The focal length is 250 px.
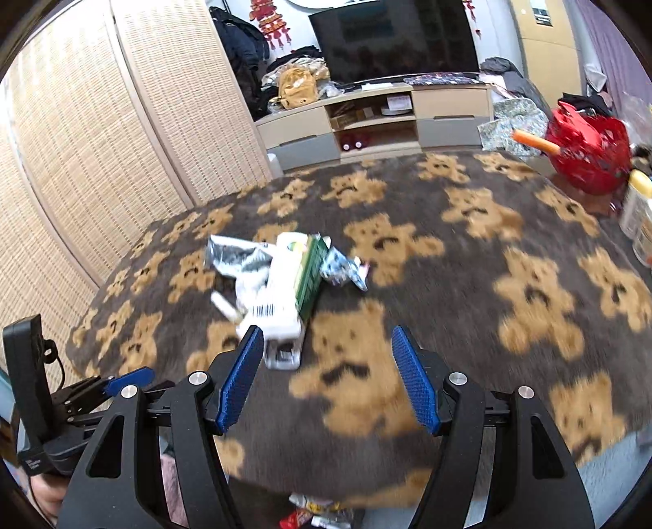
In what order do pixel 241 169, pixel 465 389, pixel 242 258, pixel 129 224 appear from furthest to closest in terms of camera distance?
pixel 241 169 → pixel 129 224 → pixel 242 258 → pixel 465 389

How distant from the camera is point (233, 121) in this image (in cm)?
89.1

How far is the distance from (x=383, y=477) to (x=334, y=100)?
1.590 m

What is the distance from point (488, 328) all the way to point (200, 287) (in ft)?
1.183

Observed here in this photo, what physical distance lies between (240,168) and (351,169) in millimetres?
697

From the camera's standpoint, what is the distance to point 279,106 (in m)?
1.380

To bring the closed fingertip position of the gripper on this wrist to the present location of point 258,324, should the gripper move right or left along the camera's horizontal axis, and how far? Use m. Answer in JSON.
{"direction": "left", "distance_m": 0.054}

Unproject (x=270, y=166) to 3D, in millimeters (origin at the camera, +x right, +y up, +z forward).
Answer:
(-272, 502, 1155)

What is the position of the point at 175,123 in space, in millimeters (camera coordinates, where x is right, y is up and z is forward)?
(-523, 502, 654)

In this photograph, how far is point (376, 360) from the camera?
7.54 inches

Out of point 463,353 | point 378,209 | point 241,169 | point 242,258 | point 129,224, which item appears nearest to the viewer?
point 463,353

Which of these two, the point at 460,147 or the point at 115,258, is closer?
the point at 115,258

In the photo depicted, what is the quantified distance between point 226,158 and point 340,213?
77.3 cm

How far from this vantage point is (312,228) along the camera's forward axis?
0.357 m

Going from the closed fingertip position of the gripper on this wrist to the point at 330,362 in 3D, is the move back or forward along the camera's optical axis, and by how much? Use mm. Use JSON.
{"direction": "forward", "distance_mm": 73}

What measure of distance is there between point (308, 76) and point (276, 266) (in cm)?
156.5

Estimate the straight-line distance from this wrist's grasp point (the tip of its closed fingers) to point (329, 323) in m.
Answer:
0.105

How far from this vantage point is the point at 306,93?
1248 millimetres

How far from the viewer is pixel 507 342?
15.9 cm

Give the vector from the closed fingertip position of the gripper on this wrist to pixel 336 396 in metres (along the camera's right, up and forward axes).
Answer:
(0.008, -0.065, 0.049)

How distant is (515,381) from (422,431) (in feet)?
0.265

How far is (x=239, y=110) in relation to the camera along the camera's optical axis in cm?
91.0

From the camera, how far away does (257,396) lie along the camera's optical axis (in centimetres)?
19.5

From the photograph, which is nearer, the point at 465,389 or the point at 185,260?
the point at 465,389

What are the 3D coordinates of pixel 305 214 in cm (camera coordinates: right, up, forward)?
(-3.2, 8.5, 39.4)

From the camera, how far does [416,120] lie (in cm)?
119.1

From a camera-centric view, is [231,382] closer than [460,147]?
Yes
